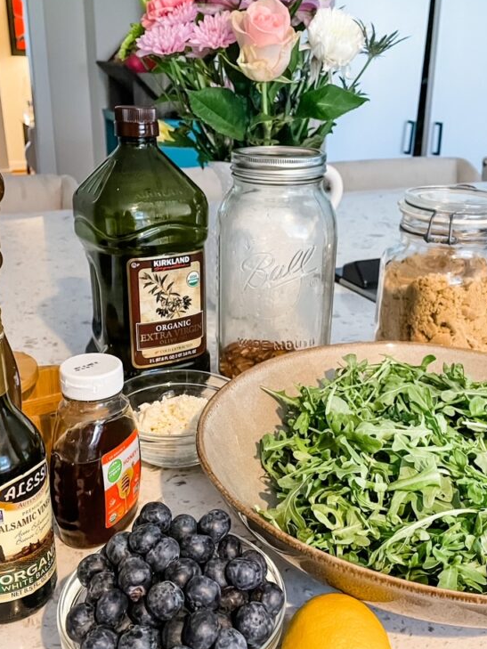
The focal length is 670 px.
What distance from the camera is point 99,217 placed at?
721mm

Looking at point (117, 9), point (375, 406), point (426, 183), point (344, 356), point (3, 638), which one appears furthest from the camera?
point (117, 9)

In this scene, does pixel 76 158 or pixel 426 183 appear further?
pixel 76 158

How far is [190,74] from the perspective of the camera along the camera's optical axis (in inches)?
31.5

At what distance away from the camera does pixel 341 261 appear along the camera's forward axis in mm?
1355

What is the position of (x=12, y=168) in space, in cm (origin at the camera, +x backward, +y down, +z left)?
(-783, -182, 270)

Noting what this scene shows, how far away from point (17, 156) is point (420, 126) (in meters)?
5.72

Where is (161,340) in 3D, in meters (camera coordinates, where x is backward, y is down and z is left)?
(-0.75, 0.02, 0.09)

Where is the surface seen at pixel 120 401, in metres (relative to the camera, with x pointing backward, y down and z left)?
(-0.56, 0.06, 0.10)

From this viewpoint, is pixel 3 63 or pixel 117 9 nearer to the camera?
pixel 117 9

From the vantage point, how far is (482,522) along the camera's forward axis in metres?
0.47

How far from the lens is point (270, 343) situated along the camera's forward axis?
2.65 feet

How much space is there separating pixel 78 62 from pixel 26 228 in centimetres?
260

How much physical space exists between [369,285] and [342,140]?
2265mm

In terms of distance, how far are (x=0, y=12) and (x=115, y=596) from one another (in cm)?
765

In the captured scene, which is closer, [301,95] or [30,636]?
[30,636]

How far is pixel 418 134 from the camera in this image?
344 centimetres

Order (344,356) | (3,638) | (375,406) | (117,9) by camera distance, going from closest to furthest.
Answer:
1. (3,638)
2. (375,406)
3. (344,356)
4. (117,9)

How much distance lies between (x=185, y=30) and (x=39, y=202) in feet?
4.17

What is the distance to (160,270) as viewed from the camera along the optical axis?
2.36 ft

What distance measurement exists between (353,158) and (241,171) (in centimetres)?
274

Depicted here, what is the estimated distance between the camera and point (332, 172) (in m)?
0.84

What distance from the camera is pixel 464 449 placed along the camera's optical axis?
53 cm
